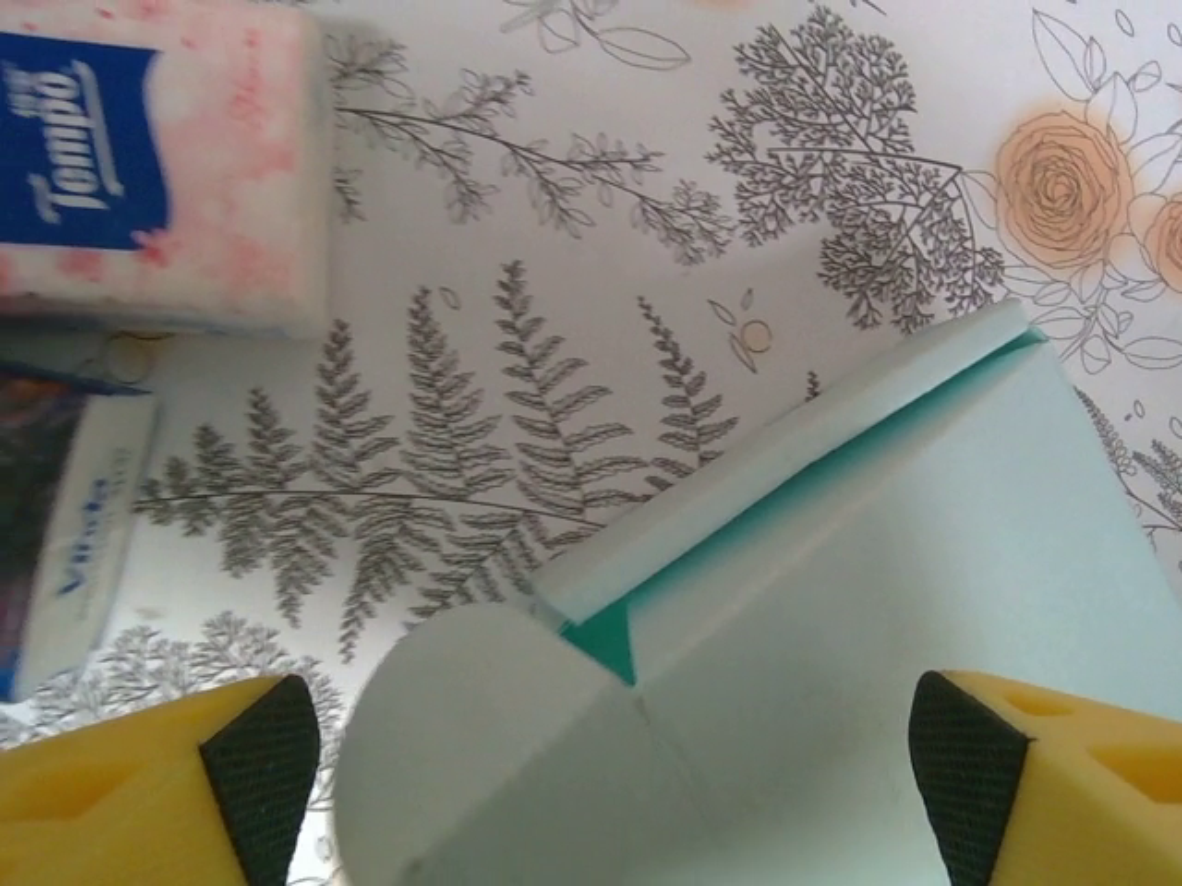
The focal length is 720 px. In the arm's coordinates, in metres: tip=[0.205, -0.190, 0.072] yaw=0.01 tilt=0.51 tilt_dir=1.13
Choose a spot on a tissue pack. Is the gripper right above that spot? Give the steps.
Tissue pack: at (157, 165)
Spot straight below the gripper: (544, 611)
Error right in the image ~ -0.064 m
Error up in the image ~ 0.080 m
Image right, in the arm's axes = (cos(yaw), sin(yaw)) = (cos(0.01), sin(0.01)) = (1.000, 0.010)
Image up, in the arm's axes = (-sin(yaw), cos(yaw)) = (-0.010, 1.000)
Move = error right * image right + error up * image up = -0.064 * (1.000, 0.010) + 0.080 * (-0.010, 1.000) = (-0.065, 0.079) m
New position = tip + move = (0.205, -0.190) + (-0.065, 0.079) = (0.140, -0.111) m
Length of the move = sqrt((-0.065)**2 + 0.079**2) = 0.102 m
Lined up (within 0.02 m)? 0.102 >= 0.02, so no
